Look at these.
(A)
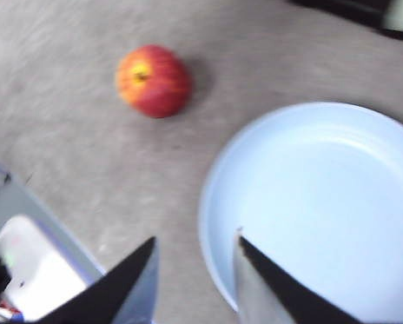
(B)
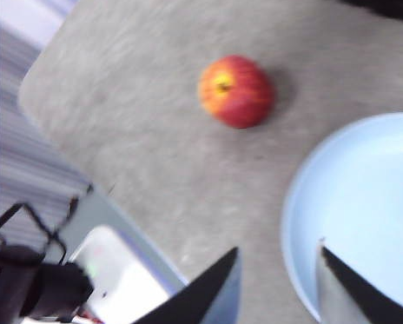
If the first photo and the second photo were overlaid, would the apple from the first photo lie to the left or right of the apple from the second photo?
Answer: left
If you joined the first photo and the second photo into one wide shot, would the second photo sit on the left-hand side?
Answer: yes
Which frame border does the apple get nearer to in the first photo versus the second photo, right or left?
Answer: left
